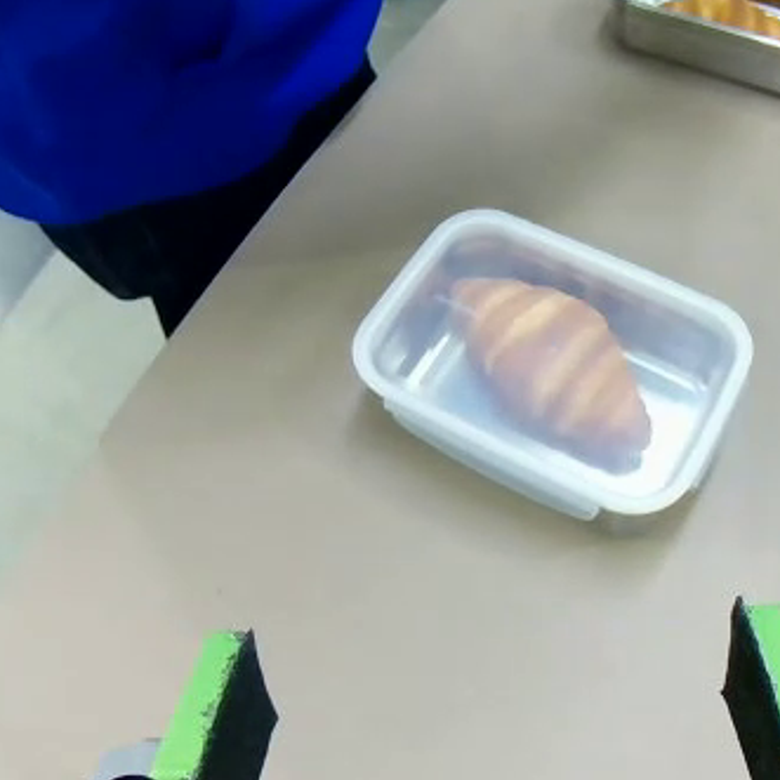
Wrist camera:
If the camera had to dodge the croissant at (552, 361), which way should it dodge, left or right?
left
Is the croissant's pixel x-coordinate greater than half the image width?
yes
